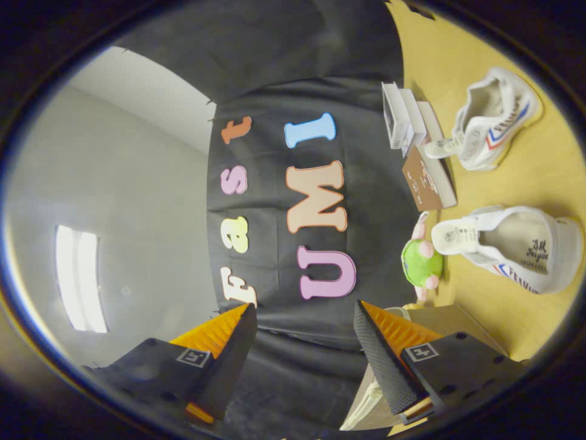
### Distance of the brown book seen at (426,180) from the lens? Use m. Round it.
0.41 metres

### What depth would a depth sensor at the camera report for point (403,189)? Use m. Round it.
0.80 metres

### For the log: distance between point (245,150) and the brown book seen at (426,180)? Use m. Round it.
1.12 metres

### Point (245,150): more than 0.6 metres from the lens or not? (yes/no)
yes

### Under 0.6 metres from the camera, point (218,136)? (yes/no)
no

